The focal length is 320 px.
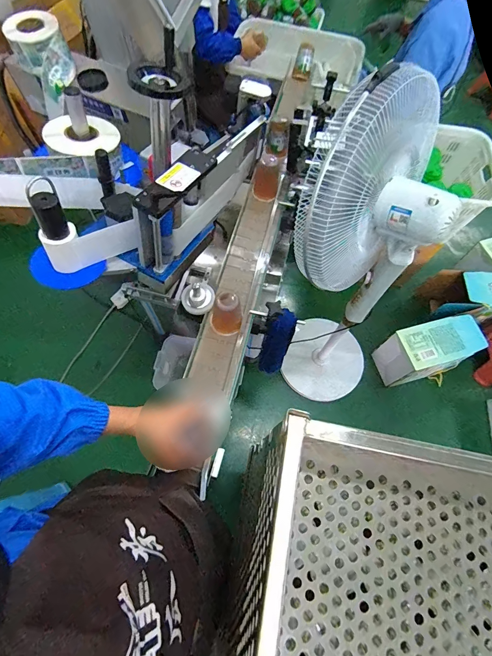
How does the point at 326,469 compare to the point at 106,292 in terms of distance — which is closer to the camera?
the point at 326,469

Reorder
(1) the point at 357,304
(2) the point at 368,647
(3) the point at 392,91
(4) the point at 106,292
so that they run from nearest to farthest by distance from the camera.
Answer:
(2) the point at 368,647
(3) the point at 392,91
(1) the point at 357,304
(4) the point at 106,292

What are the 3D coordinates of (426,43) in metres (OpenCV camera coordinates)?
(0.631, -0.998, 1.129)

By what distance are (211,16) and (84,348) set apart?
1.557m

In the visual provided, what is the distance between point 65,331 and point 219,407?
5.532 ft

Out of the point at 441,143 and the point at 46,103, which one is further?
the point at 441,143

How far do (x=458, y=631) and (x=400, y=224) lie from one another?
698 mm

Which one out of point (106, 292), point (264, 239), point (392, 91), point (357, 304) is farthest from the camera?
point (106, 292)

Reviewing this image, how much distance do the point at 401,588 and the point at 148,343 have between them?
143.0 cm

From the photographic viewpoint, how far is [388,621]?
42.4cm

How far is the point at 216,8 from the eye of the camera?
127.3 cm

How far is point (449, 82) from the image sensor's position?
126.9 cm

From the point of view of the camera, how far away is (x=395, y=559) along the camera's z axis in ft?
1.473

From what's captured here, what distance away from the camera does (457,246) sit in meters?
2.095

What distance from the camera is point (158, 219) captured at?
66.2cm

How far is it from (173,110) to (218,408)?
0.949m

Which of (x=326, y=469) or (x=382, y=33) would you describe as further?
(x=382, y=33)

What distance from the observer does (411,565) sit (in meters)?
0.449

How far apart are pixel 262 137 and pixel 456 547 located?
1.087 m

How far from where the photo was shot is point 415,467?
48.6 cm

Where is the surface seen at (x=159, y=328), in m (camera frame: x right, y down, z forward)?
(-0.446, 0.003, 1.650)

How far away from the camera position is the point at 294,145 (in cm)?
97.4

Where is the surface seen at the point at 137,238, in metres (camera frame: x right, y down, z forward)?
(-0.259, -0.214, 0.767)
